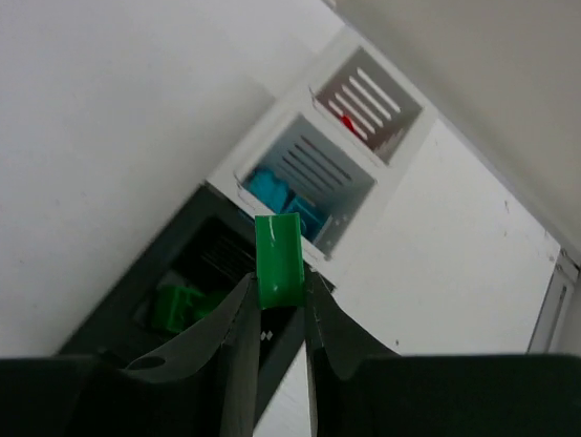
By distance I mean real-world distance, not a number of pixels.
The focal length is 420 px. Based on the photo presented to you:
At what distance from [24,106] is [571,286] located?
69.7cm

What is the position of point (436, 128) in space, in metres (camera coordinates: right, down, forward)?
(0.191, -0.117, 0.538)

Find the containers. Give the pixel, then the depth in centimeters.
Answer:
(328, 131), 29.6 centimeters

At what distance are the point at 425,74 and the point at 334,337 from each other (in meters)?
0.542

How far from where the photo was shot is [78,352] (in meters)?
0.198

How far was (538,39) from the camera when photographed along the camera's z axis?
0.444m

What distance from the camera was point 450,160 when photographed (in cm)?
53.0

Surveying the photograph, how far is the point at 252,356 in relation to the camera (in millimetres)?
102

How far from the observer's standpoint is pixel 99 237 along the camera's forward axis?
1.108 feet

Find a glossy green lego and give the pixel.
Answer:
(278, 251)

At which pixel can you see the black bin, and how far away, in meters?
[218, 245], 0.279 meters

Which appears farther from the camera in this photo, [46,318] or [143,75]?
[143,75]

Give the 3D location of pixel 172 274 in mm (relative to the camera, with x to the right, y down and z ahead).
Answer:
(-94, 45, 331)

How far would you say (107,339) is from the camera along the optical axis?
204 millimetres

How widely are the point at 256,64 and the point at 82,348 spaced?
34.4 centimetres

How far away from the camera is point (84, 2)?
390mm

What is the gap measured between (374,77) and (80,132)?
0.254 meters

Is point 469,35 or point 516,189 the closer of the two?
point 469,35

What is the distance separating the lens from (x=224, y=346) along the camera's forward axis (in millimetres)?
82

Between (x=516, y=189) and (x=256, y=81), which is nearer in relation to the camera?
(x=256, y=81)
